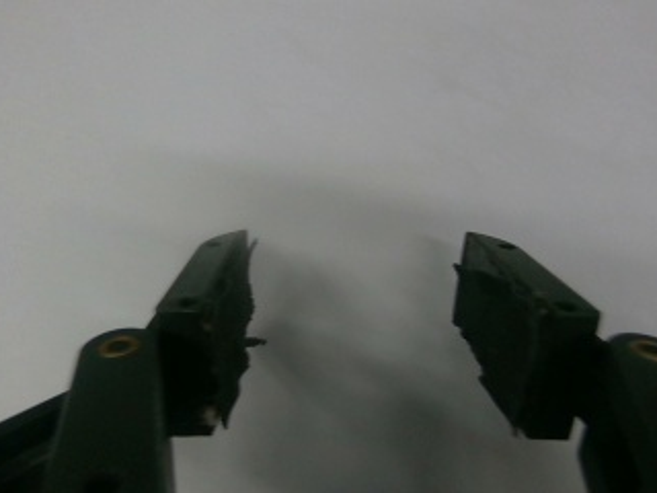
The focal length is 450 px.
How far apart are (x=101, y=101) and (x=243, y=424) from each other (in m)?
0.118

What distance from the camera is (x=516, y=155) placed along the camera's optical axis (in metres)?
0.143

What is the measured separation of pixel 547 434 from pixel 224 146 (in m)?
0.116

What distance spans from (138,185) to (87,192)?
0.016 m

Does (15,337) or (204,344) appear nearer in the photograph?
(204,344)

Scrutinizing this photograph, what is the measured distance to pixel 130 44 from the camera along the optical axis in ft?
0.537

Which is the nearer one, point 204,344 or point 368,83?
point 204,344

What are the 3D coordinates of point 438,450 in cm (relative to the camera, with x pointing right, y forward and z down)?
(2.5, 10.4, 4.7)

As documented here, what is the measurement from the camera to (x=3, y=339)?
0.369ft

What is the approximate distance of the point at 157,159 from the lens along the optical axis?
14.0 centimetres

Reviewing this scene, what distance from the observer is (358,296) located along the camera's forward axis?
120 millimetres

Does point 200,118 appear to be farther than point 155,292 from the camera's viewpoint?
Yes

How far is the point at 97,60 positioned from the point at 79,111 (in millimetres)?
25

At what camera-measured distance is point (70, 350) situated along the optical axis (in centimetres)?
11.2

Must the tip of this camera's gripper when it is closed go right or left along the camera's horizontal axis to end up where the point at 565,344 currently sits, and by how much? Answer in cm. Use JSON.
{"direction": "right", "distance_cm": 3.2}

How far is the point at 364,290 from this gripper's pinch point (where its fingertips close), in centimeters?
1.1

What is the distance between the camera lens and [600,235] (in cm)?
13.0

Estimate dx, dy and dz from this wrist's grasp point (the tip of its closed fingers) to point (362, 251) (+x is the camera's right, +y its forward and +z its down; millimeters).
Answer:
(5, 14, -5)

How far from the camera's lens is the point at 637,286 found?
123 mm

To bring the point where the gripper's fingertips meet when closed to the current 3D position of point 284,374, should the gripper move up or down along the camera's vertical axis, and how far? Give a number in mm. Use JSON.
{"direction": "down", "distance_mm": 26}

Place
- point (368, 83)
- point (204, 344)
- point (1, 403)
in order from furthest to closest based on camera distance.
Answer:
point (368, 83) > point (1, 403) > point (204, 344)

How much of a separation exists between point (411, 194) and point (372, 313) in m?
0.040

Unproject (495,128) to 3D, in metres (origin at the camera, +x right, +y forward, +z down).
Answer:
(0.054, 0.147, -0.038)

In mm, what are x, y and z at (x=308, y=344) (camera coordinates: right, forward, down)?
(-5, 114, 25)

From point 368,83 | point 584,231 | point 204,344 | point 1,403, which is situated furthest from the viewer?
point 368,83

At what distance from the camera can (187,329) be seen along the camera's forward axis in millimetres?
69

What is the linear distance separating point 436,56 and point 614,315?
0.337 feet
